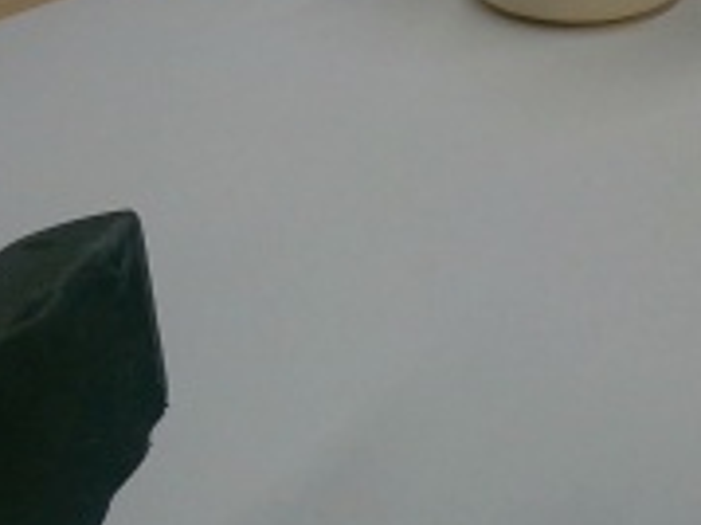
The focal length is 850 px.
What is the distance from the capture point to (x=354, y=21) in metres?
0.383

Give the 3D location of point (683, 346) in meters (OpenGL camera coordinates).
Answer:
(0.081, -0.021, -0.198)

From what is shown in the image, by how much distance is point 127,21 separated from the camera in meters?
0.413

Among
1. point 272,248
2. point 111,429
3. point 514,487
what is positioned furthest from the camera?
point 272,248

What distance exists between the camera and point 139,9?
424 millimetres

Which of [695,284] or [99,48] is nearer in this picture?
[695,284]

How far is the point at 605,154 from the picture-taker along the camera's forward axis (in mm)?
270

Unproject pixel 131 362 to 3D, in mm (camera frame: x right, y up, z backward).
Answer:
(-21, -10, -87)

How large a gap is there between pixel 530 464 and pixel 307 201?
0.123m

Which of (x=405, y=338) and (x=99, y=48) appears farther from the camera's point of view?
(x=99, y=48)

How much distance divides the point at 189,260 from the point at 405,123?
3.68 inches

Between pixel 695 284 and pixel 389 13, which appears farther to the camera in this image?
pixel 389 13

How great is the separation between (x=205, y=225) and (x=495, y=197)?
88 millimetres

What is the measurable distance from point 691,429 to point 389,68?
20.6 centimetres

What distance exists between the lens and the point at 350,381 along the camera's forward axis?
0.208m

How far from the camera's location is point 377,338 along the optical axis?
21.8 centimetres

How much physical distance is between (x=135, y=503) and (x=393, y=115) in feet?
0.557

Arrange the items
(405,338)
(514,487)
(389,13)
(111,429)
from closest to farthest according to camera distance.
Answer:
(111,429)
(514,487)
(405,338)
(389,13)

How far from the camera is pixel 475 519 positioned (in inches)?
6.73

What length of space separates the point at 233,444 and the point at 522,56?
206 mm

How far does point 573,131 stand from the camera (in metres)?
0.284

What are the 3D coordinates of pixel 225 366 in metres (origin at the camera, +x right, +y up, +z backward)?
(-0.030, -0.026, -0.219)

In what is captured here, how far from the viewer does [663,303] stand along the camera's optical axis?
0.211m
